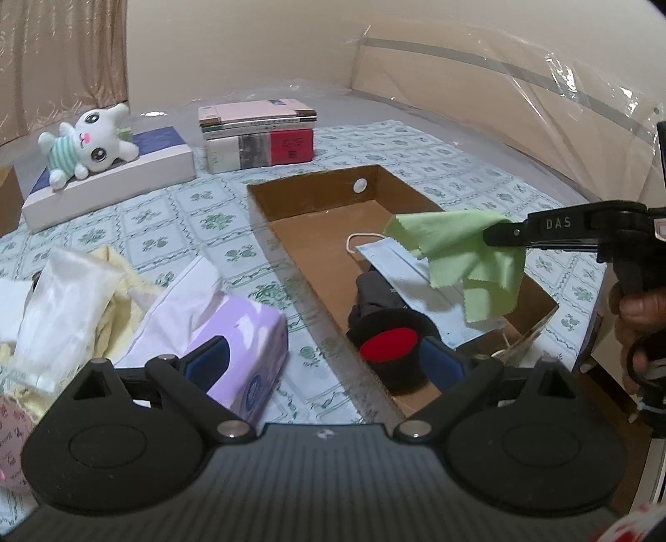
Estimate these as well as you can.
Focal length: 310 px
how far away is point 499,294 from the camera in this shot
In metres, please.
Looks like 0.229 m.
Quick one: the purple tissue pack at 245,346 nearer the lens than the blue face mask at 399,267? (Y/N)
Y.
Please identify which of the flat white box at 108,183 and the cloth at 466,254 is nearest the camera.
The cloth sits closer.
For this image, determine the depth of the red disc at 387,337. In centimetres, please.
It's roughly 25.6 cm from the lens.
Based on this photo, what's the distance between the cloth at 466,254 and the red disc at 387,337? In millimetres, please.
98 mm
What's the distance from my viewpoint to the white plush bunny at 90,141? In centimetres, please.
Approximately 39.3 cm.
